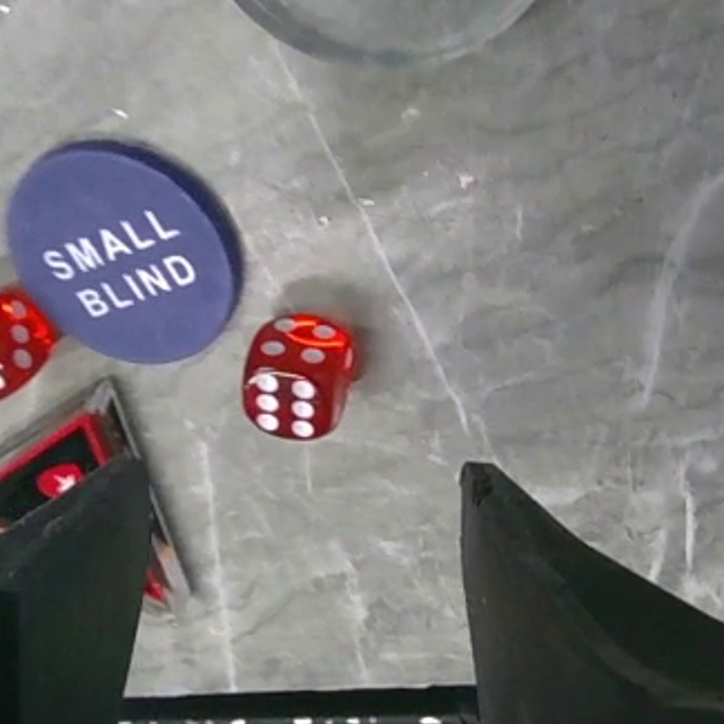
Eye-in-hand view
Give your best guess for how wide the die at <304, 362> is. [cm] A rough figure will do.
2 cm.
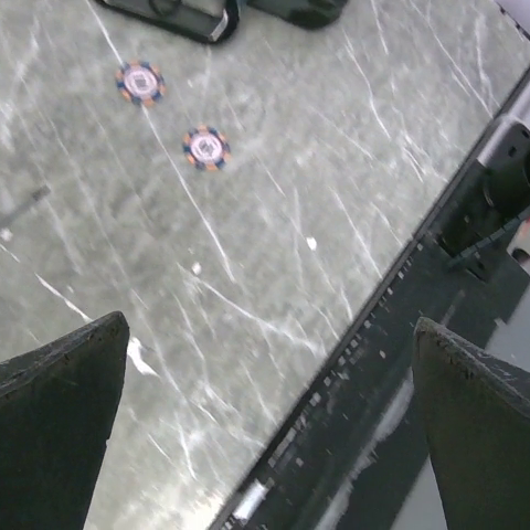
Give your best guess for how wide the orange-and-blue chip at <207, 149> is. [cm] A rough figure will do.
4 cm.
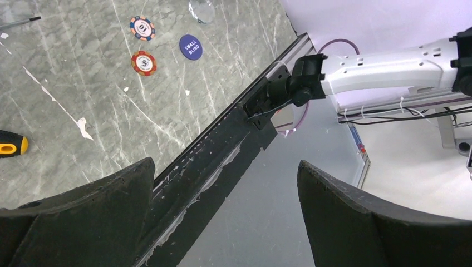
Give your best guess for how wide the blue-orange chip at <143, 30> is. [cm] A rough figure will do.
4 cm.
